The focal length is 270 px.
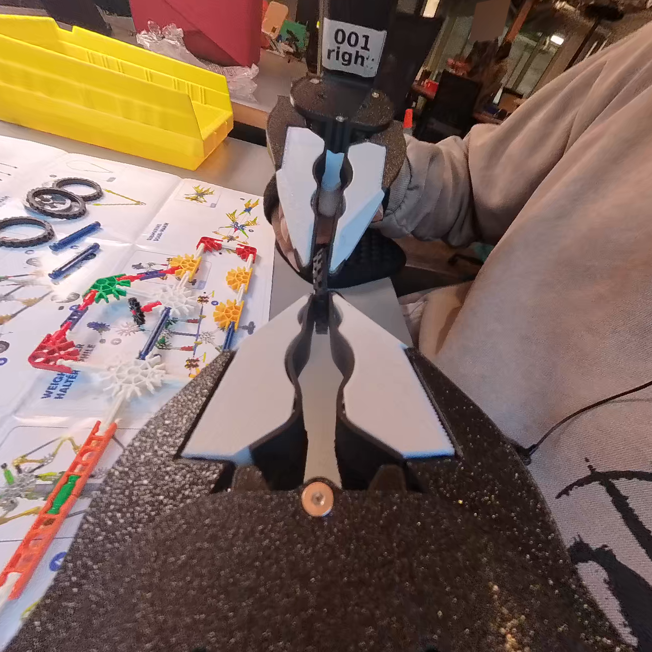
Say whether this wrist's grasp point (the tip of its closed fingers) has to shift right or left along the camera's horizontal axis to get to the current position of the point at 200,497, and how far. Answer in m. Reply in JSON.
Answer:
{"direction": "left", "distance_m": 0.026}

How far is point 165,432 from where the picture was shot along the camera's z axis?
0.07 m

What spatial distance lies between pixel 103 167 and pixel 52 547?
0.44 m

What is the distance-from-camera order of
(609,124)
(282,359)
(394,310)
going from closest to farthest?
(282,359)
(609,124)
(394,310)

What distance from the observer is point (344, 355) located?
103mm

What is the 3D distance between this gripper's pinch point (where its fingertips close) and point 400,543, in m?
0.12

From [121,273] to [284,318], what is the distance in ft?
0.69

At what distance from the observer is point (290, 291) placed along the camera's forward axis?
1.007ft

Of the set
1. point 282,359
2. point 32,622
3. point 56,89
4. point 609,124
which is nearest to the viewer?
point 32,622

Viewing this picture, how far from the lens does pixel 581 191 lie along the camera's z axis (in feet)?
0.67

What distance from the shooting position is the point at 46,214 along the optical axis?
279mm

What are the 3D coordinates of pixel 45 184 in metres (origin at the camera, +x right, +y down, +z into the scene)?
(-0.325, -0.164, 0.317)

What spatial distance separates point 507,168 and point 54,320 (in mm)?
443

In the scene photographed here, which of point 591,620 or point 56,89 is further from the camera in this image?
point 56,89

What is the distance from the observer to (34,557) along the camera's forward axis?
12.4 centimetres

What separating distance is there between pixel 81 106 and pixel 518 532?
1.944 ft

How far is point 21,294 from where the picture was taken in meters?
0.22

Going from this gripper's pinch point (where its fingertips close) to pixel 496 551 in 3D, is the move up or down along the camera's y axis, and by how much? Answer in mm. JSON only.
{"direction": "down", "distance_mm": 52}

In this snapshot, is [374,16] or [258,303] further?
[258,303]

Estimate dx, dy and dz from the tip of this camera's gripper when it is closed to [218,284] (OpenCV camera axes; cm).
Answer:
(-11.2, -2.9, 13.2)

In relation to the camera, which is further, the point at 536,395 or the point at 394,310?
the point at 394,310

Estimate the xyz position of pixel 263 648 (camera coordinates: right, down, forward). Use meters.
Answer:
(-0.008, 0.043, 0.037)

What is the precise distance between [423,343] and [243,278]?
0.20 metres

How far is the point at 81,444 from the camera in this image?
6.35 inches

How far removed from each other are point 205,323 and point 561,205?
0.31 metres

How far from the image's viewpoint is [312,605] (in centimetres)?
4.0

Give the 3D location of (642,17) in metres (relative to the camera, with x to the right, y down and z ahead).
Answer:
(4.299, -4.198, 3.718)
